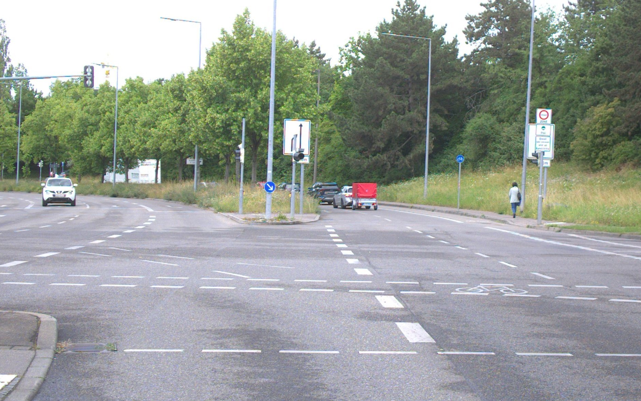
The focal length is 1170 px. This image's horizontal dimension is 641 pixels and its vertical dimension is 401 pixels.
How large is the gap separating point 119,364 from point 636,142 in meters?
64.6

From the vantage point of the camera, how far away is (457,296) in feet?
51.1

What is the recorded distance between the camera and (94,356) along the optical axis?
394 inches

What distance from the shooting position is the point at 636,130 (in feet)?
230

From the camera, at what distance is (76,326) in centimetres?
1183

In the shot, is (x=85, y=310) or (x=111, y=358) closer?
(x=111, y=358)

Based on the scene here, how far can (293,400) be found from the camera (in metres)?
8.23

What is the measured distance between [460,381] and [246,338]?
111 inches

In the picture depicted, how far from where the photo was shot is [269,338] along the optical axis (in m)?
11.3

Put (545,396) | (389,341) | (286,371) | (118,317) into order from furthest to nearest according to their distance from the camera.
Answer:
(118,317), (389,341), (286,371), (545,396)

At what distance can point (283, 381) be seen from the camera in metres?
8.88

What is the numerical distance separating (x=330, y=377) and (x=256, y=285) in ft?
25.5

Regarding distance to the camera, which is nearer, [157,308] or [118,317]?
[118,317]

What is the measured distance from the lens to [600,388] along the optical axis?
874 cm

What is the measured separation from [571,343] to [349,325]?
7.67ft

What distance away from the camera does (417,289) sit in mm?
16719

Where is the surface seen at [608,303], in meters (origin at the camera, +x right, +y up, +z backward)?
(3.69, -1.31, -15.06)

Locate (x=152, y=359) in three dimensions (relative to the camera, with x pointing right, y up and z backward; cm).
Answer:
(-142, -133, -990)

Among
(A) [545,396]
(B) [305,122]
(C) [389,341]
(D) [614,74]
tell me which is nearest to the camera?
(A) [545,396]

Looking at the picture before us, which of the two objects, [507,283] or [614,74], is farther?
[614,74]

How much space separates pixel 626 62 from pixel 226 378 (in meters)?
65.3

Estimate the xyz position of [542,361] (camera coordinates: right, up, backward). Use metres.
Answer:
(1.89, -1.36, -10.00)

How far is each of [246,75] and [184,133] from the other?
17.8 metres
